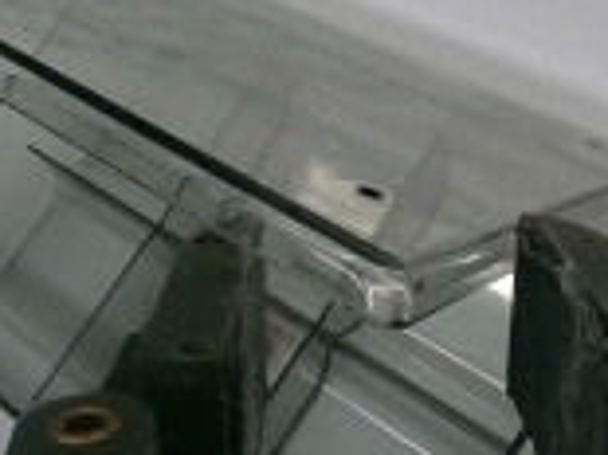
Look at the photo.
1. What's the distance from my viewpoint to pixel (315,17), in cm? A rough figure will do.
approx. 29 cm
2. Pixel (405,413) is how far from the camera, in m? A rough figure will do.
approx. 0.22 m
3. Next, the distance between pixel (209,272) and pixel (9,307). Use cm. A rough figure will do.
approx. 21 cm
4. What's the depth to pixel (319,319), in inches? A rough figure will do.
approx. 9 in
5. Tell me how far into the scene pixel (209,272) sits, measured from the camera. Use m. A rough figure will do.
approx. 0.09 m
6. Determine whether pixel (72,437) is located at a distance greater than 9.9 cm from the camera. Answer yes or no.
no
